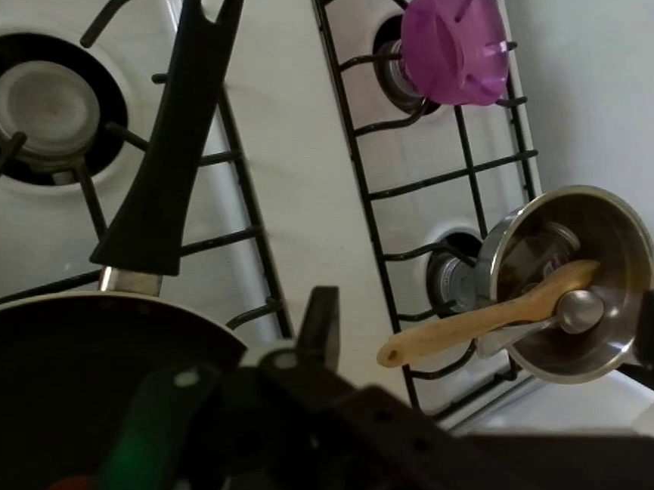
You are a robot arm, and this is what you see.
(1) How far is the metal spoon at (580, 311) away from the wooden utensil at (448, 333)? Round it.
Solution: Looks like 0.20 m.
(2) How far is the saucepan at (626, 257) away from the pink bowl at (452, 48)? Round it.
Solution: Looks like 0.26 m.
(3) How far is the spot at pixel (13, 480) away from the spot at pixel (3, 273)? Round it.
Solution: Looks like 0.13 m.
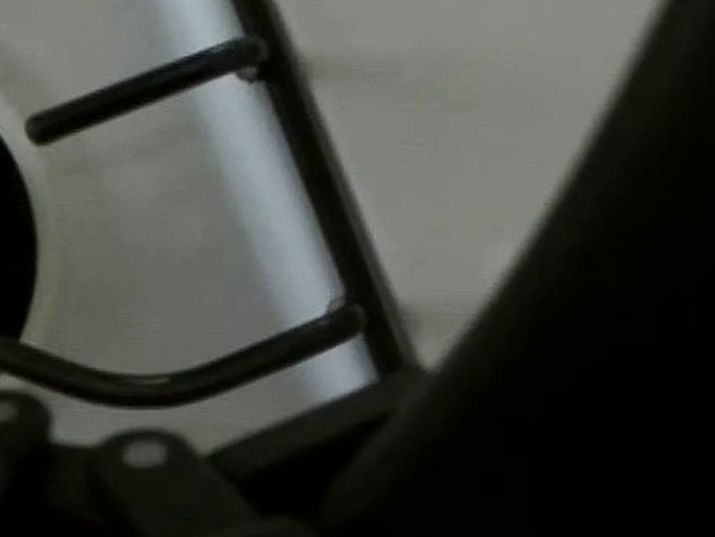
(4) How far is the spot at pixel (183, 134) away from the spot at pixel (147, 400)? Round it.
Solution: Looks like 0.08 m.
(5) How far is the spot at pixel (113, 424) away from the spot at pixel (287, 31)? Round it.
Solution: Looks like 0.10 m.
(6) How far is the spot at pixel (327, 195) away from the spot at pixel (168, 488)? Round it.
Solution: Looks like 0.16 m.
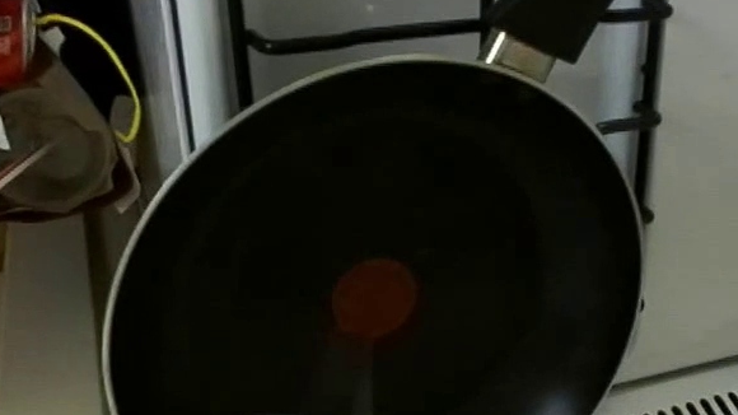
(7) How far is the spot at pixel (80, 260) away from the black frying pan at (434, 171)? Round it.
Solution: Looks like 0.72 m.
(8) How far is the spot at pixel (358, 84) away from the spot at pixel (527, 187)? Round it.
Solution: Looks like 0.12 m.
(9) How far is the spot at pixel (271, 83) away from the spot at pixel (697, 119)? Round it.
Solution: Looks like 0.26 m.
